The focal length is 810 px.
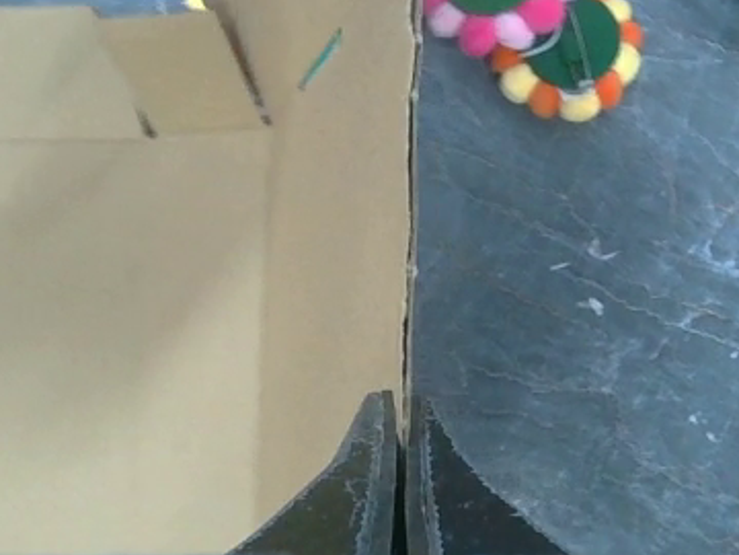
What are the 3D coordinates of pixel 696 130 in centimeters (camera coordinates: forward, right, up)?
(34.8, 14.5, 6.5)

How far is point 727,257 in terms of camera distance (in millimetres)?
341

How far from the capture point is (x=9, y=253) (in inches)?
14.27

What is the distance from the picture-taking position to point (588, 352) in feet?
1.13

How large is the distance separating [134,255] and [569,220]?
7.55 inches

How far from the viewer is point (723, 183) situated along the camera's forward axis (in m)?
0.34

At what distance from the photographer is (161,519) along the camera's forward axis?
341mm

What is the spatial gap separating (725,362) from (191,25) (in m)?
0.26

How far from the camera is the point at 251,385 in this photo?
13.67 inches

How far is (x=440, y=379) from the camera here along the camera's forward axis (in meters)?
0.35

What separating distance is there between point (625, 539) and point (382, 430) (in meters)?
0.25

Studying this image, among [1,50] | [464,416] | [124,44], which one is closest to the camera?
[124,44]

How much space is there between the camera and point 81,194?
36.3 cm

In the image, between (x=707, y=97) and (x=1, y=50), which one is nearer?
(x=707, y=97)

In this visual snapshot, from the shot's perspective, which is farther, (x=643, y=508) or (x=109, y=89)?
(x=109, y=89)

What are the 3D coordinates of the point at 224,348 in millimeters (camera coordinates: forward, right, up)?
(350, -62, -31)

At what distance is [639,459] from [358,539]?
28.4cm

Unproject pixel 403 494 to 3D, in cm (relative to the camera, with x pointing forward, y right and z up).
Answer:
(9.9, 0.4, -2.7)

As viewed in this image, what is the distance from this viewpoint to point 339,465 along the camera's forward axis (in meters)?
0.11

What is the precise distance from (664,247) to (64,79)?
27.6 cm

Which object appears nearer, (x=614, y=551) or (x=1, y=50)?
(x=614, y=551)

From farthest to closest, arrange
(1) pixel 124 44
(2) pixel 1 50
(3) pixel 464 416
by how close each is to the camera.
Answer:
1. (2) pixel 1 50
2. (3) pixel 464 416
3. (1) pixel 124 44

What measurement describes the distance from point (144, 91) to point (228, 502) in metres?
0.18
